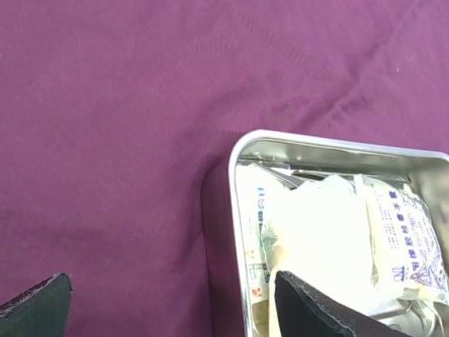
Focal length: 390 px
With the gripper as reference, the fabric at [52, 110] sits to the left.
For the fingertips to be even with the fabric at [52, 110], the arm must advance 0.106 metres.
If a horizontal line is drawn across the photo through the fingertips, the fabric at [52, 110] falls above it.
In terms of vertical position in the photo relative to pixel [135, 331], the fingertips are further up.
